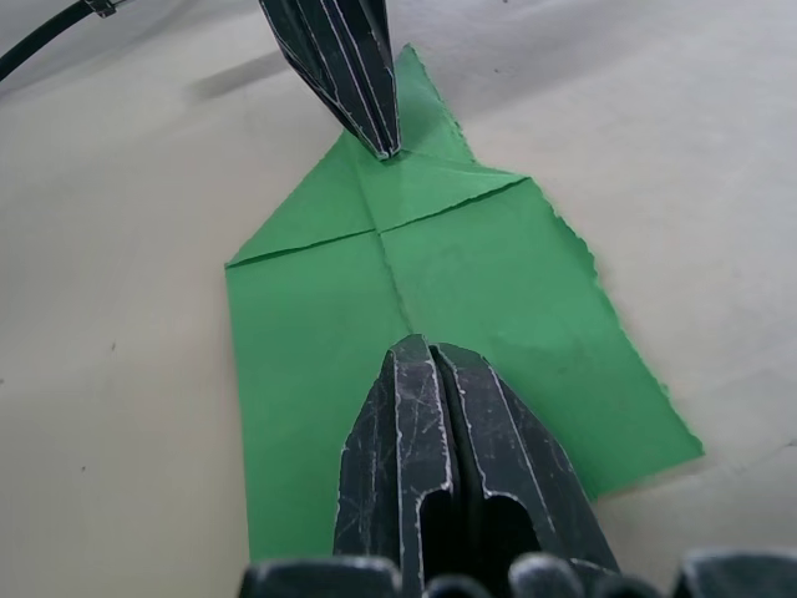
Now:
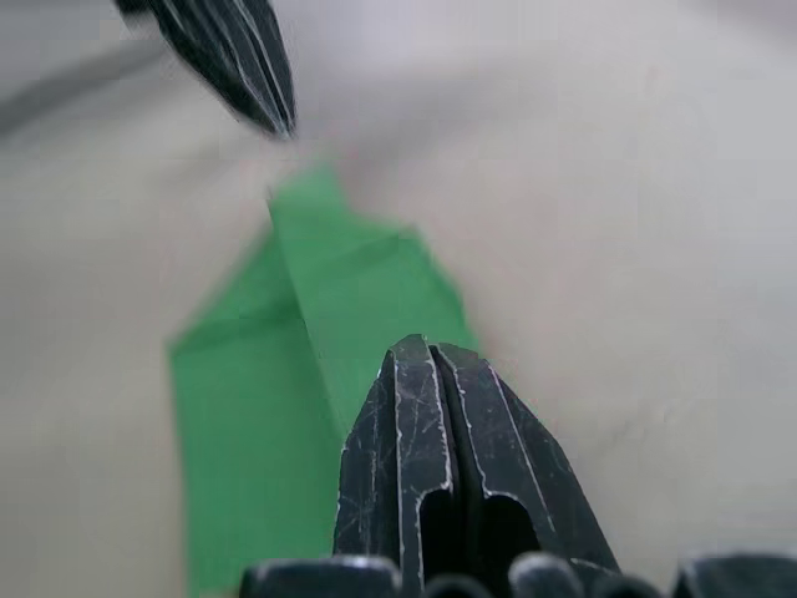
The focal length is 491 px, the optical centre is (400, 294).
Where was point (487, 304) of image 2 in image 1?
[621, 208]
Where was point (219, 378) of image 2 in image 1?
[284, 300]
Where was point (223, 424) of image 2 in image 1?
[289, 354]
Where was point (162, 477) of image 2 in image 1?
[222, 414]
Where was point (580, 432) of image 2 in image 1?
[764, 376]
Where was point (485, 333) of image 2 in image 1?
[619, 244]
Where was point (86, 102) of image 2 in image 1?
out of view
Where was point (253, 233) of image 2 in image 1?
[318, 133]
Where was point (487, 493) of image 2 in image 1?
on the gripper
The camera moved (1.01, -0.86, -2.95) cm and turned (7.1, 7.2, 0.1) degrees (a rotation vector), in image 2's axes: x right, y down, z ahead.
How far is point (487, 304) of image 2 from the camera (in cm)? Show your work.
Same point in image 1: (621, 208)
Lens distortion: small
With the camera's turn undone = (621, 208) rotated by (-7.1, -7.2, -0.1) degrees = (548, 272)
Parallax in x = 548 - 487 = 61 px
Pixels from centre = 548 - 400 = 148 px
Depth = (focal length · move right - pixels from centre · move ahead) / parallax = (491 · 1.01 - 148 · (-2.95)) / 61 = (495.91 - (-436.6)) / 61 = 932.51 / 61 = 15.3 cm
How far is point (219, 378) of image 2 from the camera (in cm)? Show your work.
Same point in image 1: (284, 300)
Lens distortion: small
With the camera's turn undone = (284, 300) rotated by (-7.1, -7.2, -0.1) degrees = (215, 363)
Parallax in y = 363 - 378 = -15 px
Pixels from centre = 363 - 294 = 69 px
Depth = (focal length · move down - pixels from centre · move ahead) / parallax = (491 · (-0.86) - 69 · (-2.95)) / (-15) = (-422.26 - (-203.55)) / (-15) = -218.71 / (-15) = 14.6 cm
